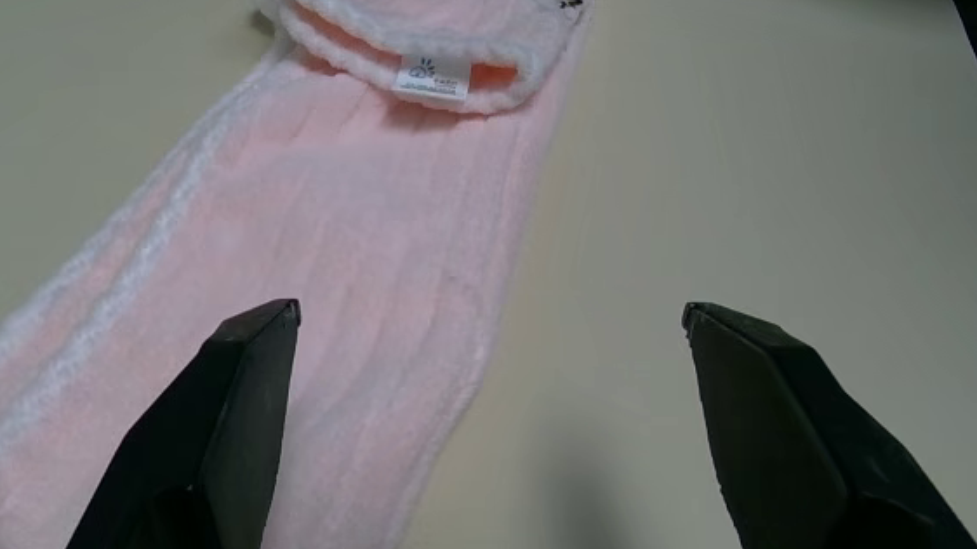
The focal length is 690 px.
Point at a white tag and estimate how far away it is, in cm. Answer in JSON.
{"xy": [425, 75], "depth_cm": 24.1}
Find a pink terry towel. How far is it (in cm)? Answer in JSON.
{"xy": [360, 178], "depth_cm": 23.0}
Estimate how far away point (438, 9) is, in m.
0.277
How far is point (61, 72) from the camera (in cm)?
29.2
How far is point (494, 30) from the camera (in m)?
0.267
